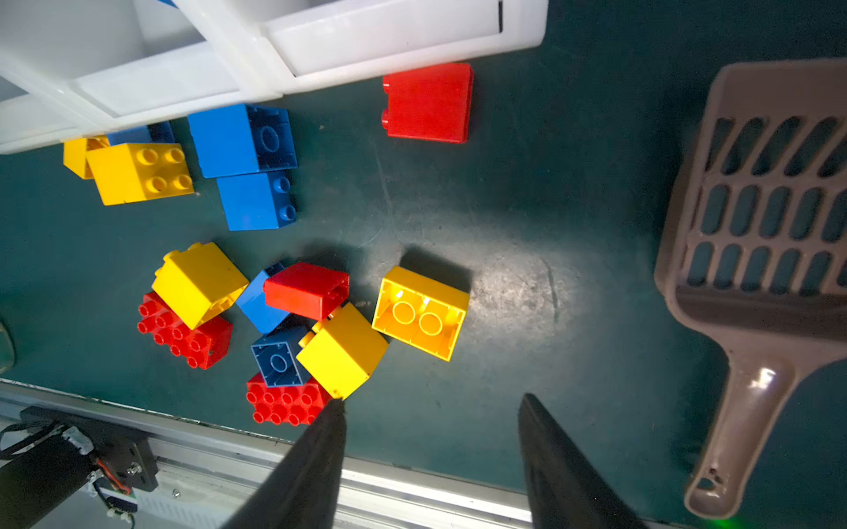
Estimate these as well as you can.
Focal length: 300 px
Q: Tell me which way, left or right, the TCP should go for the brown slotted scoop.
A: Right.
Q: Looking at the gripper, is the hollow-side-up blue brick near (242, 135) off to its left or its right?
A: Left, as far as I can tell.
Q: in gripper frame, up/down to the hollow-side-up blue brick near (242, 135)?
A: That's 66 millimetres up, gripper frame.
Q: The brown slotted scoop: still ahead of the fingertips after they advance 90 millimetres in the direction they face?
A: no
Q: For the gripper to line up with the brown slotted scoop, what vertical move in the end effector's frame is needed?
A: That's 16 millimetres up, gripper frame.
